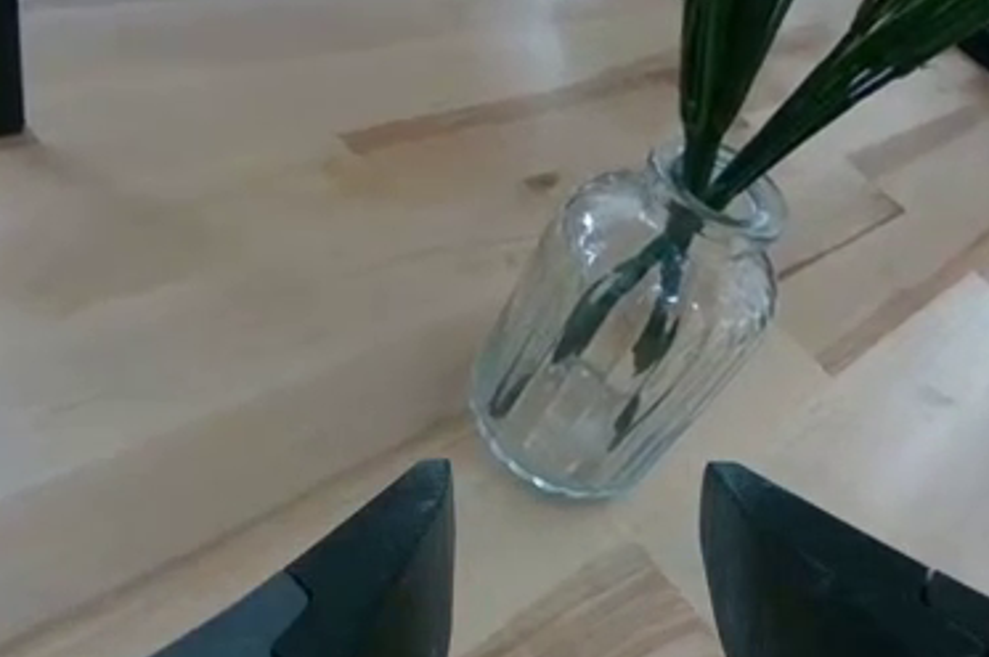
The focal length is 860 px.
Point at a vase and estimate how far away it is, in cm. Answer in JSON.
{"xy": [635, 319], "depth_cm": 20.0}
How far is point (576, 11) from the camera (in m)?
0.449
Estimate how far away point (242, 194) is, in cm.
27.6
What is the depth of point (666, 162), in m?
0.194
